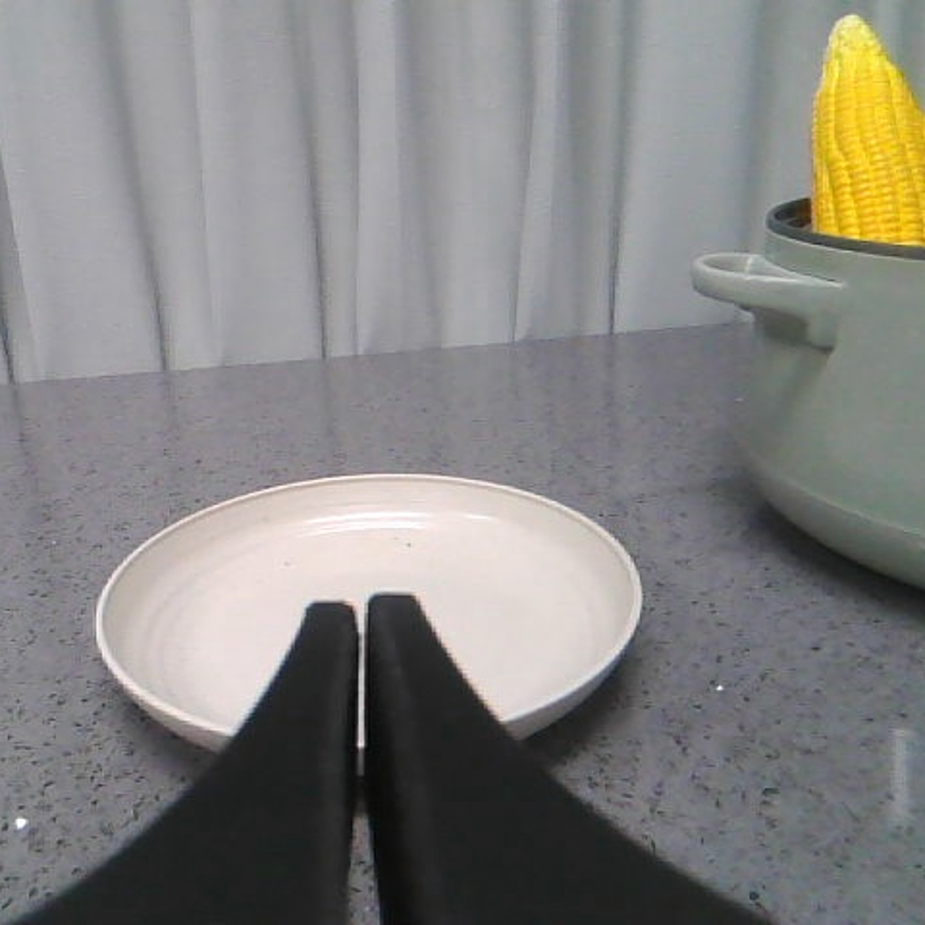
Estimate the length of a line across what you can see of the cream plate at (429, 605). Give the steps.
True span ≈ 19.0 cm
Endpoints: (96, 620), (641, 596)
Apparent span = √((641 − 96)² + (620 − 596)²) = 546 px
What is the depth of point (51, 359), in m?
0.756
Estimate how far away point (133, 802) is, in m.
0.288
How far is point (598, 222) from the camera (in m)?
0.771
